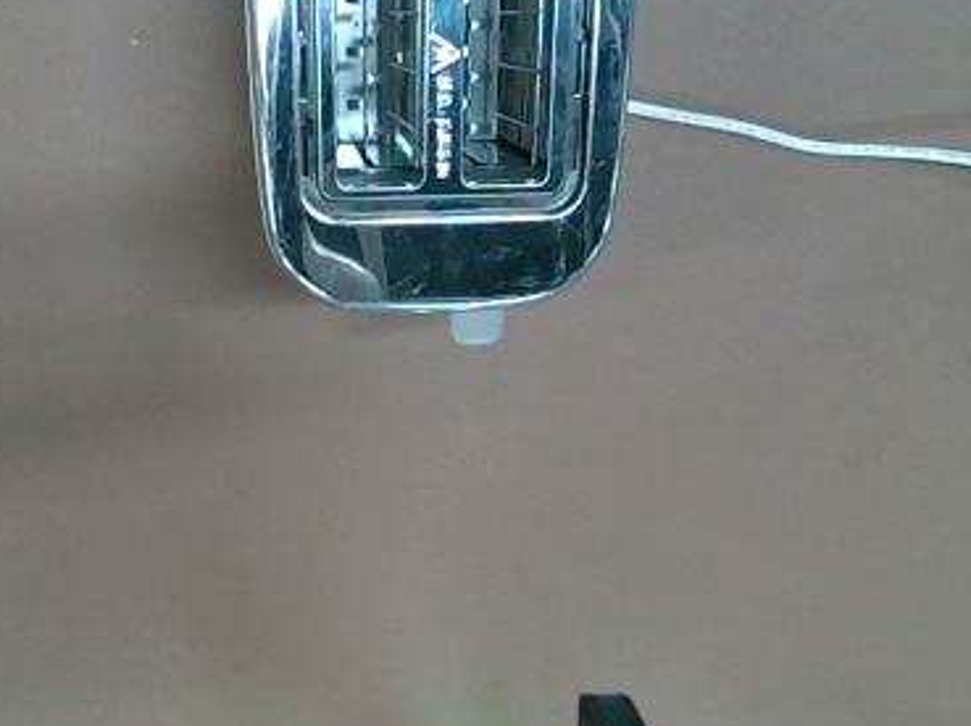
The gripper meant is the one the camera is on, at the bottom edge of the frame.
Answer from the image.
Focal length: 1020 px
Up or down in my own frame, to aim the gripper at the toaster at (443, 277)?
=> up
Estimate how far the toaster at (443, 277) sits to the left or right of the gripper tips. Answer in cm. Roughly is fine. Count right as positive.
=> 5
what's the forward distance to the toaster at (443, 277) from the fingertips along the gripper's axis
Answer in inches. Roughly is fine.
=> 11
